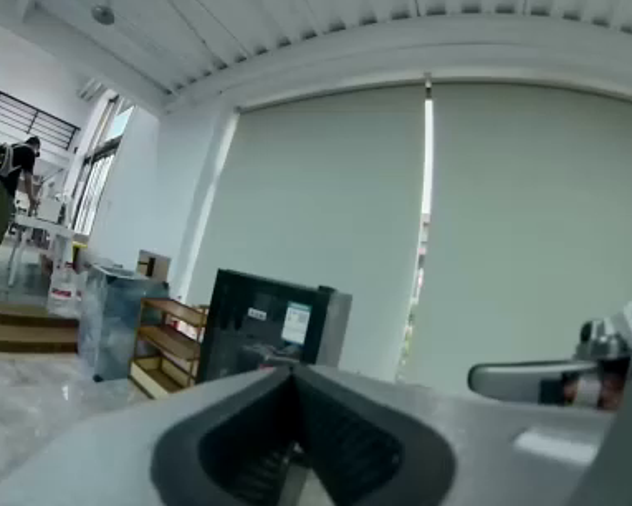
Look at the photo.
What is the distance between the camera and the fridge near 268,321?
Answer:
0.70 meters.
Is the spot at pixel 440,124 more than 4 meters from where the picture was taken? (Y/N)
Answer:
N.
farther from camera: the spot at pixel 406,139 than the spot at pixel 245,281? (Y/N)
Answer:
Y.
